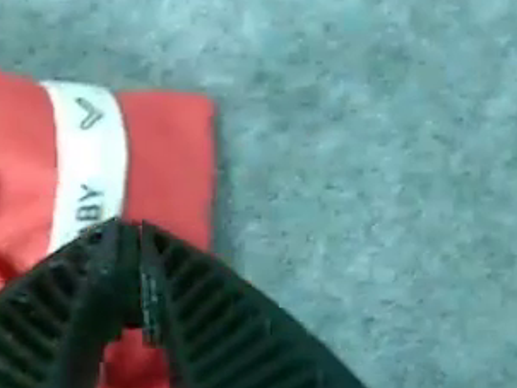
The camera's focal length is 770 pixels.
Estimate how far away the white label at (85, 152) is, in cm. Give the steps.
True span: about 2.3 cm
Opposite edges: (82, 84), (89, 226)
Span in the image = sqrt((89 - 82)^2 + (226 - 84)^2) = 142 px
Distance from the camera = focal length * true span / span in the image = 770 * 2.3 / 142 = 12.5 cm
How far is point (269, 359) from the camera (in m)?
0.098
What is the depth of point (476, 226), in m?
0.140
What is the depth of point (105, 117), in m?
0.126
